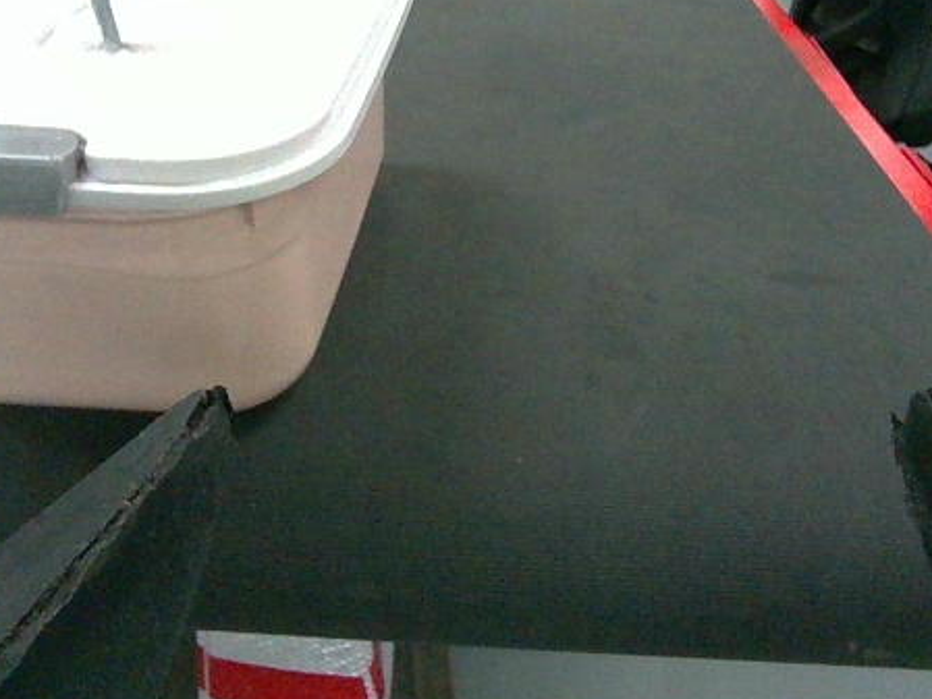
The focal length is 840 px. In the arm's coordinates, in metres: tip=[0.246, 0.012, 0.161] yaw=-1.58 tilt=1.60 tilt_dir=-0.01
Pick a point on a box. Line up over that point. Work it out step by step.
Box: pixel (96, 270)
Going straight down, the gripper lands: below the picture
Error right in the picture: about -0.167 m
Error up in the picture: about 0.204 m
Picture right, in the arm's axes = (cos(yaw), sin(yaw)) = (cos(-1.58), sin(-1.58)) = (-0.009, -1.000)
Picture up, in the arm's axes = (-sin(yaw), cos(yaw)) = (1.000, -0.009)
Move = error right * picture right + error up * picture up = -0.167 * (-0.009, -1.000) + 0.204 * (1.000, -0.009) = (0.206, 0.165) m
Goal = tip + move = (0.246, 0.012) + (0.206, 0.165) = (0.452, 0.177) m
Distance to move = sqrt(0.206^2 + 0.165^2) = 0.264 m
Lined up before moving (within 0.02 m)? 0.264 >= 0.02, so no
